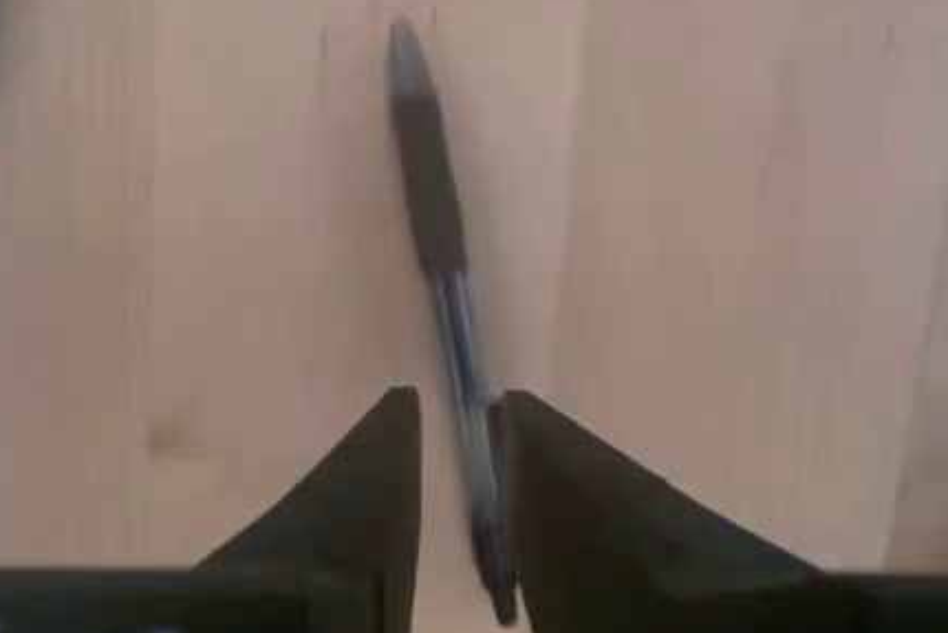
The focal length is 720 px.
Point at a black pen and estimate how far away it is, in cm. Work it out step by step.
Position in the image: (433, 201)
Endpoints: (398, 23), (513, 621)
Size in pixels = sqrt((513 - 398)^2 + (621 - 23)^2) = 609 px
True size ≈ 14.3 cm
Depth = focal length * true size / size in pixels = 720 * 14.3 / 609 = 16.9 cm
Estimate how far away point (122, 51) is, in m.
0.15
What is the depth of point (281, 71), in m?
0.16
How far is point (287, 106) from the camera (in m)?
0.16
